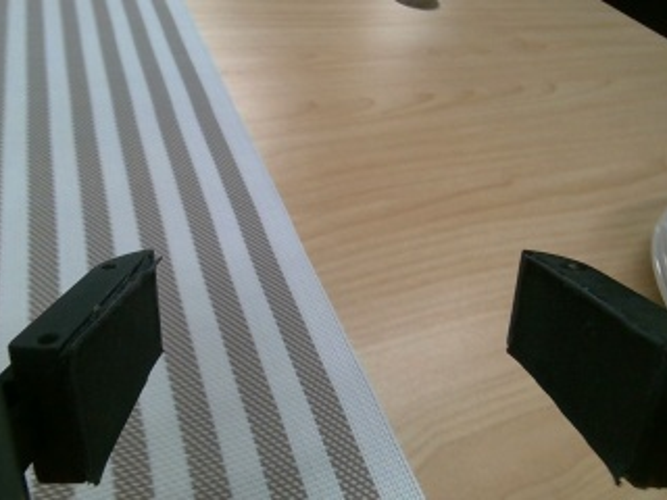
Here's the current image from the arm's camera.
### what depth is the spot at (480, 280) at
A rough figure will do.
About 0.22 m.

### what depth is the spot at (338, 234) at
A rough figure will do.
About 0.22 m.

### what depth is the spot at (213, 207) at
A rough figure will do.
About 0.22 m.

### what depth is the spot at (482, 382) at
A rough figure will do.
About 0.19 m.

